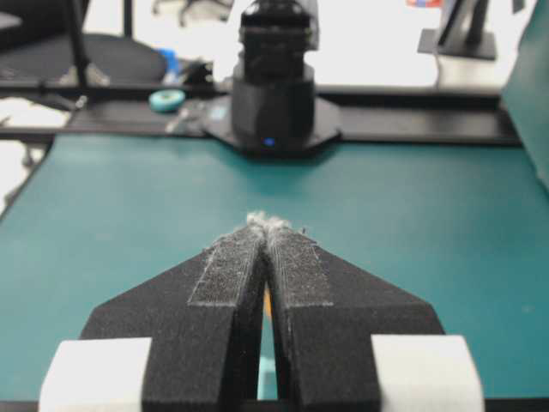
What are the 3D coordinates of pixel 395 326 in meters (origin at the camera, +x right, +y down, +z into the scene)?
(0.015, 0.013, 0.066)

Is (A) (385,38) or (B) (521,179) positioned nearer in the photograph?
(B) (521,179)

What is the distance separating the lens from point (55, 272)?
1.842 ft

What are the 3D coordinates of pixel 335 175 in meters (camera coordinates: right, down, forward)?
(0.086, -0.051, 0.743)

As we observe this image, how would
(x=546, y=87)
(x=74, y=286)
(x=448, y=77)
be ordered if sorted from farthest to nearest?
(x=448, y=77)
(x=546, y=87)
(x=74, y=286)

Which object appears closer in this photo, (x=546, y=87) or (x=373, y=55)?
(x=546, y=87)

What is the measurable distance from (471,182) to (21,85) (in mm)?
728

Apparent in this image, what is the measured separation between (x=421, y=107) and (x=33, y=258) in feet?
2.132

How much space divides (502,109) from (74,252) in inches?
27.73

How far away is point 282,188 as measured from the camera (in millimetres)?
709

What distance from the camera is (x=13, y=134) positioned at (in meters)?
0.827

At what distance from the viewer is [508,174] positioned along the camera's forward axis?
2.475 feet

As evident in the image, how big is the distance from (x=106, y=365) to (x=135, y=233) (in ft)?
1.883

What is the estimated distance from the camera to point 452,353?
0.063 meters

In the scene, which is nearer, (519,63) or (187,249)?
(187,249)

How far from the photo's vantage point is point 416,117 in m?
0.900

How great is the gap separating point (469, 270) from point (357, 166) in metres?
0.239

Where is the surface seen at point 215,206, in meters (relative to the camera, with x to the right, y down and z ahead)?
(-0.066, -0.009, 0.668)

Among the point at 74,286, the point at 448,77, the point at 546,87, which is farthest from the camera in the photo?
the point at 448,77

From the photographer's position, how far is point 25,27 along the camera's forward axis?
1803mm

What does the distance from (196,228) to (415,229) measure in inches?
9.90

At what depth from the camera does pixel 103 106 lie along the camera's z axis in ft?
2.975

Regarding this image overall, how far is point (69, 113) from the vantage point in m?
0.884
